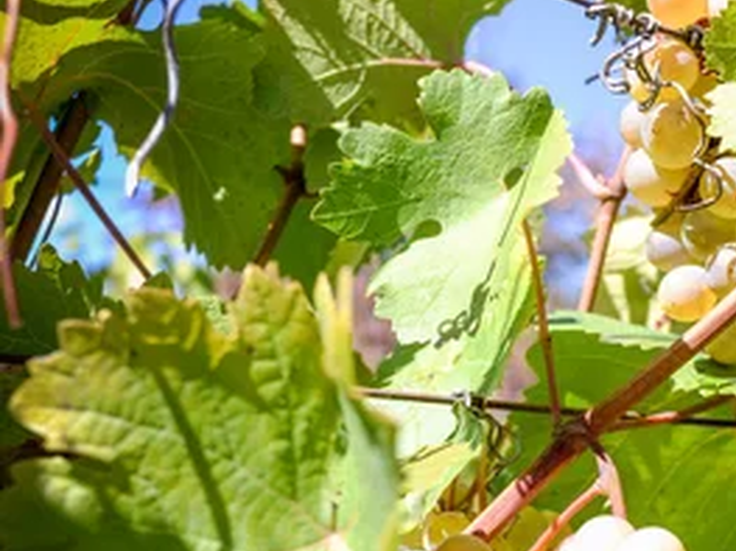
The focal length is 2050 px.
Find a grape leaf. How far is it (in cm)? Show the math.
Pixel: (202, 124)
Endpoints: (135, 34), (261, 239)
Size in the image = sqrt((261 - 135)**2 + (239 - 34)**2) = 241 px
Physical size ~ 7.1 cm
Depth = focal length * physical size / size in the image = 2050 * 7.1 / 241 = 60.4 cm
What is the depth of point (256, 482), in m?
0.419
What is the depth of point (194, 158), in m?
0.613
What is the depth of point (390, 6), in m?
0.606
